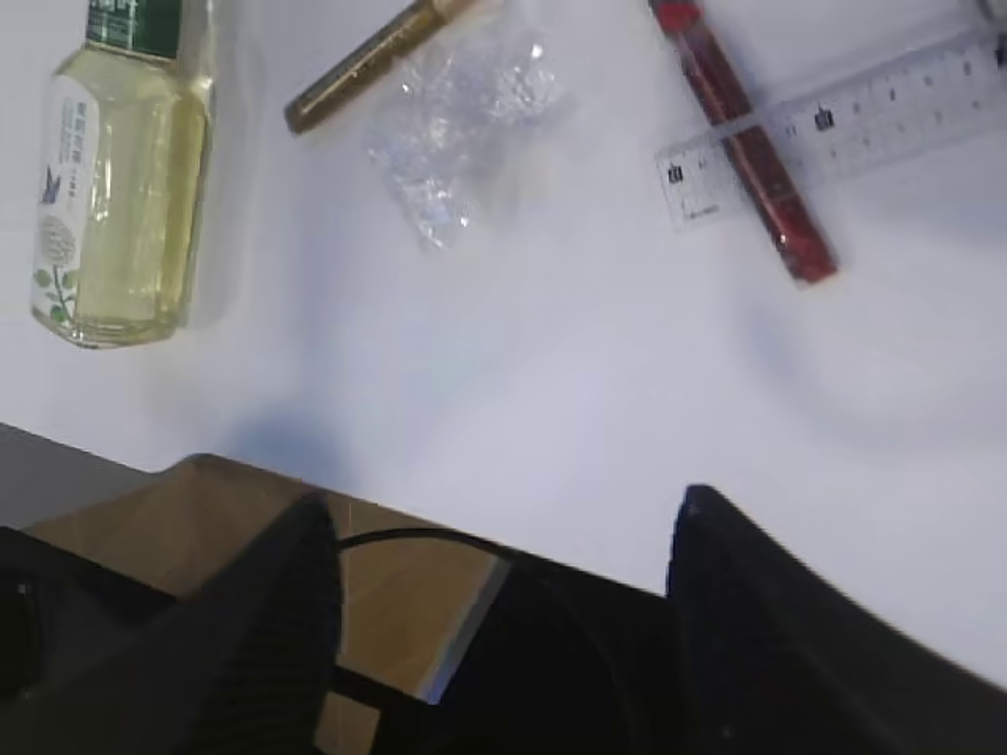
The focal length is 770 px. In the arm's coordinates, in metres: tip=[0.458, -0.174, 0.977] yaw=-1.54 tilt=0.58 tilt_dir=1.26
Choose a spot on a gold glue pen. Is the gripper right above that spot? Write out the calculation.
Gold glue pen: pixel (323, 95)
Where the gripper would land: (764, 310)
Error right in the picture ≈ -0.201 m
Error up in the picture ≈ 0.081 m
Picture right, in the arm's axes = (cos(yaw), sin(yaw)) = (cos(-1.54), sin(-1.54)) = (0.031, -1.000)
Picture up, in the arm's axes = (-sin(yaw), cos(yaw)) = (1.000, 0.031)
Move = error right × picture right + error up × picture up = -0.201 × (0.031, -1.000) + 0.081 × (1.000, 0.031) = (0.075, 0.204) m
Target = tip + move = (0.458, -0.174) + (0.075, 0.204) = (0.533, 0.030) m
Distance to move = √(0.075² + 0.204²) = 0.217 m
Lined up (within 0.02 m)? 0.217 ≥ 0.02, so no
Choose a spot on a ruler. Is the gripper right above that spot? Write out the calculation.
Ruler: pixel (938, 95)
Where the gripper would land: (764, 310)
Error right in the picture ≈ 0.047 m
Error up in the picture ≈ 0.072 m
Picture right, in the arm's axes = (cos(yaw), sin(yaw)) = (cos(-1.54), sin(-1.54)) = (0.031, -1.000)
Picture up, in the arm's axes = (-sin(yaw), cos(yaw)) = (1.000, 0.031)
Move = error right × picture right + error up × picture up = 0.047 × (0.031, -1.000) + 0.072 × (1.000, 0.031) = (0.073, -0.045) m
Target = tip + move = (0.458, -0.174) + (0.073, -0.045) = (0.531, -0.219) m
Distance to move = √(0.073² + (-0.045)²) = 0.086 m
Lined up (within 0.02 m)? 0.086 ≥ 0.02, so no
